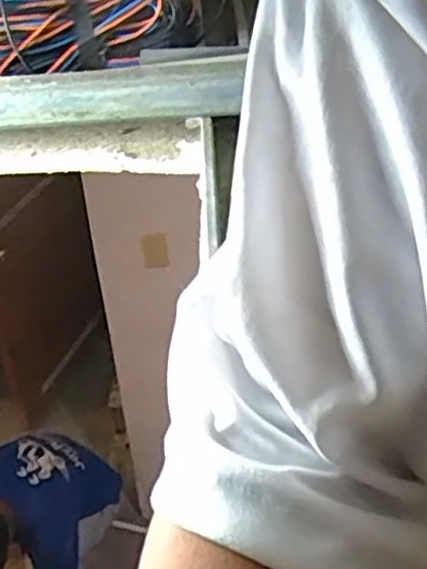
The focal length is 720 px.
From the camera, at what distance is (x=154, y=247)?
189.3cm

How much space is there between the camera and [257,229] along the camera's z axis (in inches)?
8.60

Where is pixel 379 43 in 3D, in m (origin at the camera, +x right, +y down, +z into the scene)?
(0.039, -0.056, 0.164)

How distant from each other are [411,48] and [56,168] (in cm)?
46.4

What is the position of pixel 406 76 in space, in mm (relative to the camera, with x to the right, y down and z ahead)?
(44, -48, 163)

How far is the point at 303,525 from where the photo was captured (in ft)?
0.731

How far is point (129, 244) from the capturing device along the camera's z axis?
1924mm

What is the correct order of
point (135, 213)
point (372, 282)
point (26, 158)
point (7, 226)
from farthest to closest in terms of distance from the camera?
1. point (7, 226)
2. point (135, 213)
3. point (26, 158)
4. point (372, 282)

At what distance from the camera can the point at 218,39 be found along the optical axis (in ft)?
2.411

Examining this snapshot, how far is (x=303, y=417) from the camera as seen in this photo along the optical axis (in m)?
0.224

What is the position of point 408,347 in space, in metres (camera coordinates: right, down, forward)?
(0.055, 0.017, 0.208)

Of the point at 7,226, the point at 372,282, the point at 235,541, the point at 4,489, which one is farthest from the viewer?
the point at 7,226

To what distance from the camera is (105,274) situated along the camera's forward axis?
1905 mm

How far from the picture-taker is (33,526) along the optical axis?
223.5 cm

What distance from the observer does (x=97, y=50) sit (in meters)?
0.632

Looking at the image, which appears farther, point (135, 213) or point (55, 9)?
point (135, 213)

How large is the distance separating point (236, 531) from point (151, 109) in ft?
1.343

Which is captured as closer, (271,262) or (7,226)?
(271,262)

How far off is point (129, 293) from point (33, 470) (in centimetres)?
66.1

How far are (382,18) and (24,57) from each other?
0.517m

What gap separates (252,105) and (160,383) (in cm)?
178.2

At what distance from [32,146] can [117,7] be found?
6.00 inches
